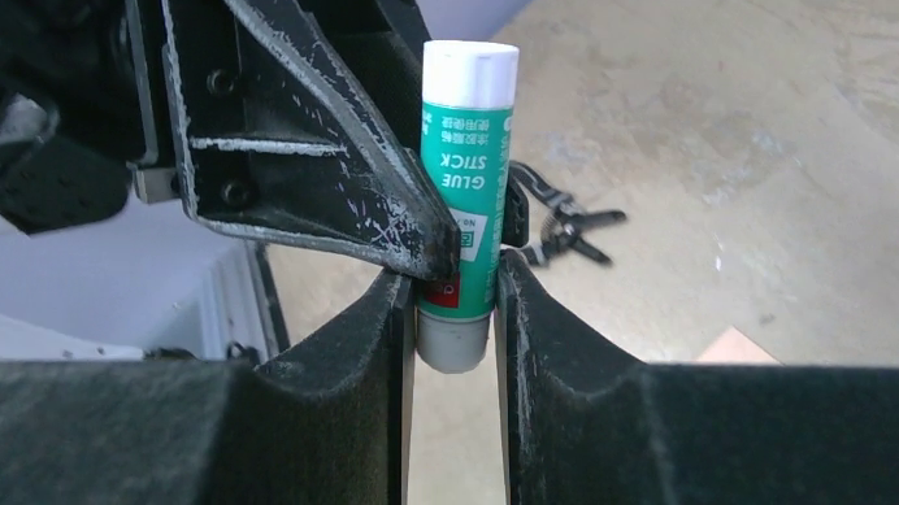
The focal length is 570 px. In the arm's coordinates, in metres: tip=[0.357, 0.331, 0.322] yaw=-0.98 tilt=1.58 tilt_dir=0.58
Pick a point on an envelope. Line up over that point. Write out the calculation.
Envelope: pixel (733, 345)
Going straight down, the gripper lands at: (455, 300)
Offset right in the picture ≈ 0.043 m
Offset up in the picture ≈ 0.109 m (as if seen from straight overhead; perspective puts the point's pixel below the landing spot)
Picture right, in the arm's axes = (cos(yaw), sin(yaw)) = (cos(-0.98), sin(-0.98)) = (0.557, -0.830)
Picture up, in the arm's axes = (-sin(yaw), cos(yaw)) = (0.830, 0.557)
Move = offset right × picture right + offset up × picture up = 0.043 × (0.557, -0.830) + 0.109 × (0.830, 0.557) = (0.114, 0.025) m
Goal = tip + move = (0.357, 0.331) + (0.114, 0.025) = (0.471, 0.356) m
Distance to move = √(0.114² + 0.025²) = 0.117 m
Lined up to begin with (within 0.02 m)? 0.117 ≥ 0.02, so no
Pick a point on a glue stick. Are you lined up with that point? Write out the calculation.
Glue stick: pixel (469, 168)
Going straight down, the gripper lands at: (455, 300)
Offset right in the picture ≈ 0.027 m
Offset up in the picture ≈ 0.002 m
Picture right, in the arm's axes = (cos(yaw), sin(yaw)) = (cos(-0.98), sin(-0.98)) = (0.557, -0.830)
Picture up, in the arm's axes = (-sin(yaw), cos(yaw)) = (0.830, 0.557)
Move = offset right × picture right + offset up × picture up = 0.027 × (0.557, -0.830) + 0.002 × (0.830, 0.557) = (0.017, -0.021) m
Goal = tip + move = (0.357, 0.331) + (0.017, -0.021) = (0.374, 0.310) m
Distance to move = √(0.017² + (-0.021)²) = 0.027 m
Lined up (within 0.02 m)? 0.027 ≥ 0.02, so no
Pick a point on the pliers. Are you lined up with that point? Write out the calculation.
Pliers: pixel (557, 230)
Going straight down, the gripper lands at: (455, 300)
Offset right in the picture ≈ -0.061 m (as if seen from straight overhead; perspective puts the point's pixel right of the landing spot)
Offset up in the picture ≈ 0.248 m
Picture right, in the arm's axes = (cos(yaw), sin(yaw)) = (cos(-0.98), sin(-0.98)) = (0.557, -0.830)
Picture up, in the arm's axes = (-sin(yaw), cos(yaw)) = (0.830, 0.557)
Move = offset right × picture right + offset up × picture up = -0.061 × (0.557, -0.830) + 0.248 × (0.830, 0.557) = (0.172, 0.189) m
Goal = tip + move = (0.357, 0.331) + (0.172, 0.189) = (0.529, 0.520) m
Distance to move = √(0.172² + 0.189²) = 0.256 m
Lined up (within 0.02 m)? 0.256 ≥ 0.02, so no
